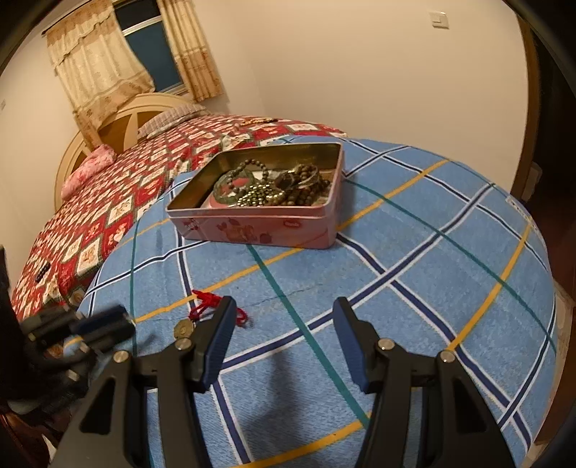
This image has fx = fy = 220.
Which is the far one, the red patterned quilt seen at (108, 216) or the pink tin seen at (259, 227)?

The red patterned quilt

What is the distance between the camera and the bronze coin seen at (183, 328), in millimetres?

Roughly 172 millimetres

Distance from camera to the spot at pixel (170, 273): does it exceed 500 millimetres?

No

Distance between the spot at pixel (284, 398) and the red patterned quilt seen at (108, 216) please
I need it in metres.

Roughly 0.551 metres

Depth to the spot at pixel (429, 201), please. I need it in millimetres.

Roughly 202 millimetres

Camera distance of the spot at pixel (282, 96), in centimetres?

Roughly 175.0 centimetres

